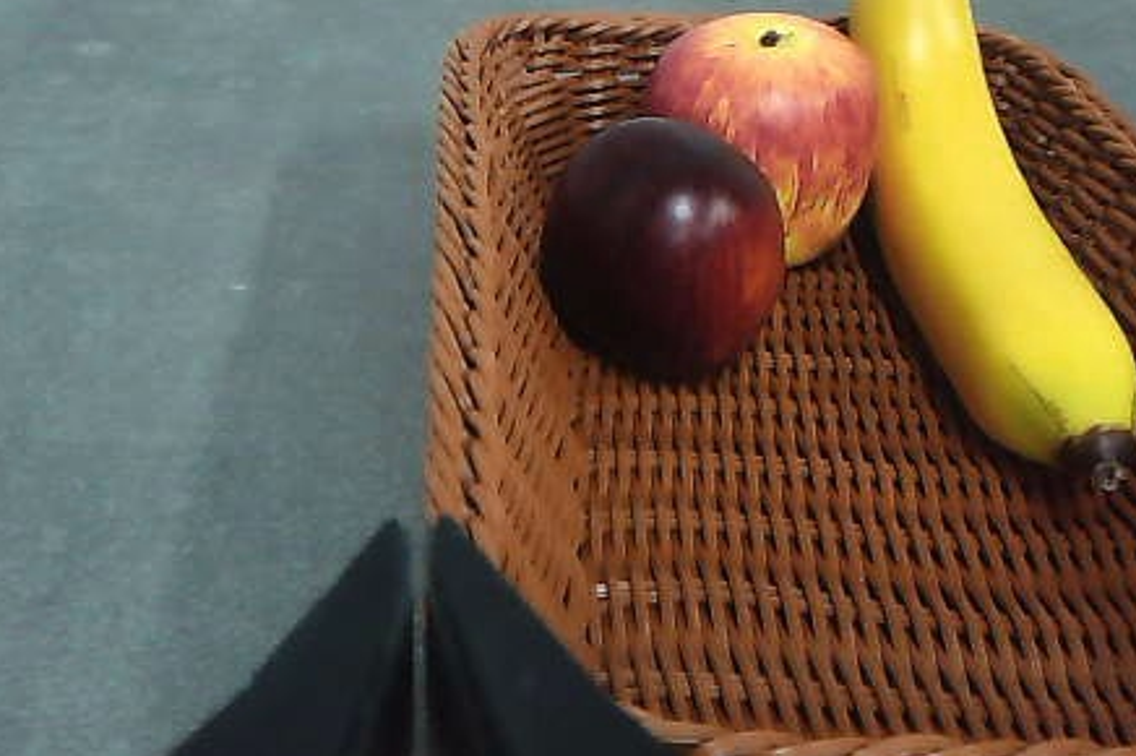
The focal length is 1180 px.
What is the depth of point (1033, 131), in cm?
36.8
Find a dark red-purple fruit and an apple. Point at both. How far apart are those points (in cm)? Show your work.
Dark red-purple fruit: at (665, 222), depth ≈ 29.2 cm
Apple: at (780, 84), depth ≈ 33.4 cm
Difference across the image ≈ 5.7 cm
Depth difference = 33.4 − 29.2 = 4.2 cm
Total distance = √(difference across the image² + depth difference²) = √(5.7² + 4.2²) = 7.1 cm
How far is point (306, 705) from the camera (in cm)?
8.5
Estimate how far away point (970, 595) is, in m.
0.26
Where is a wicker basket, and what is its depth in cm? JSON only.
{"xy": [931, 653], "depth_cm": 24.8}
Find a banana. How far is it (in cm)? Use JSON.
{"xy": [1022, 334], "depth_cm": 28.3}
